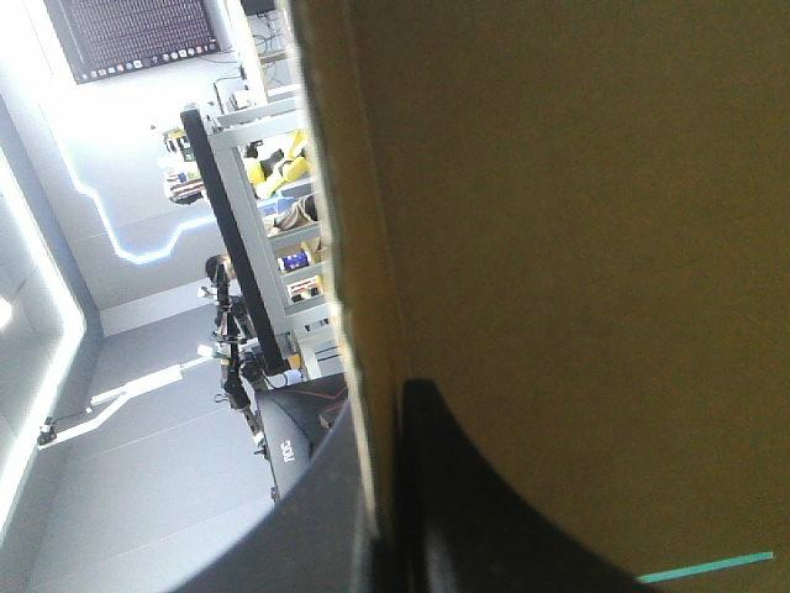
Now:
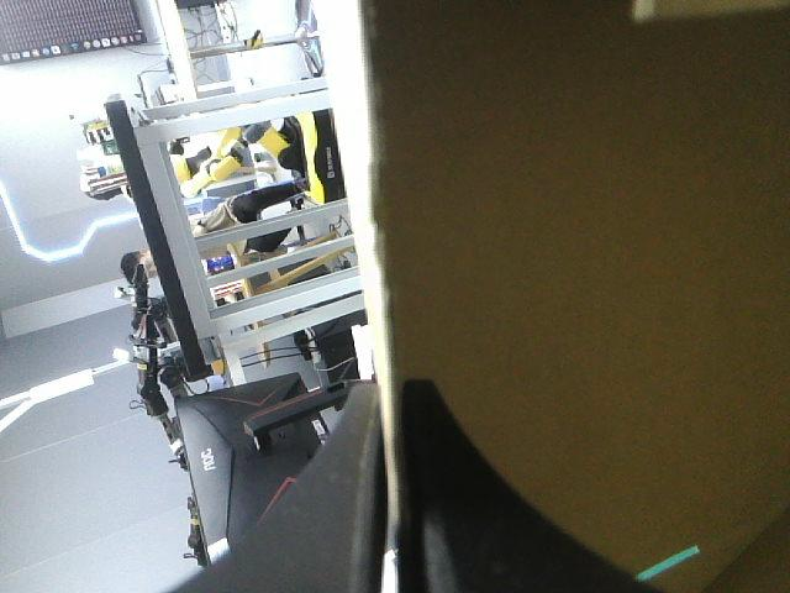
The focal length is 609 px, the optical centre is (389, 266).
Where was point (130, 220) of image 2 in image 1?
[210, 223]
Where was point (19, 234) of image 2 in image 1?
[112, 238]
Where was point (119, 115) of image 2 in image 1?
[193, 124]
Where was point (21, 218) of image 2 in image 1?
[113, 224]
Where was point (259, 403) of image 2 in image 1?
[334, 396]
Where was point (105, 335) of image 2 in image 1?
[191, 332]
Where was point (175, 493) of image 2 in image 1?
[259, 484]
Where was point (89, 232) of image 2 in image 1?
[175, 236]
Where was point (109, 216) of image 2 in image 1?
[191, 220]
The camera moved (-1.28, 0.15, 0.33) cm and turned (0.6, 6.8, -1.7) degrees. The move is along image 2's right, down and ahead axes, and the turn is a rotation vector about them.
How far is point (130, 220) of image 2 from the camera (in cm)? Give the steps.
Same point in image 1: (210, 223)
Lens distortion: small
Without the rotation = (210, 223) rotated by (-0.6, -6.8, 1.7) degrees = (130, 221)
Parallax in y = 221 - 220 = 1 px, too small to triangulate
Depth by eye: about 518.3 cm
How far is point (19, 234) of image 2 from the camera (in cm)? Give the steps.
Same point in image 1: (112, 238)
Lens distortion: small
Without the rotation = (112, 238) rotated by (-0.6, -6.8, 1.7) degrees = (20, 233)
Parallax in x = 20 - 19 = 1 px, too small to triangulate
Depth by eye: about 490.7 cm
